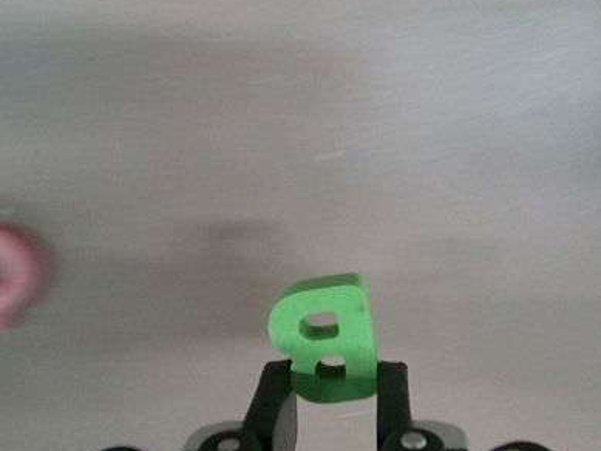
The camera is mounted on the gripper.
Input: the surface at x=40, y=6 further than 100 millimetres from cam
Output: yes
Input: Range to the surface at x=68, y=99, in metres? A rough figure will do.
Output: 0.21 metres
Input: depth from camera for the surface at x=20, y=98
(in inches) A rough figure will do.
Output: 8 inches
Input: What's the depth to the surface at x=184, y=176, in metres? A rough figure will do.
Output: 0.22 metres
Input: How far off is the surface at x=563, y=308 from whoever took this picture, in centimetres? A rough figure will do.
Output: 23 centimetres
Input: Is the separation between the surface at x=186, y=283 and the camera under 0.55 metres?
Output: yes
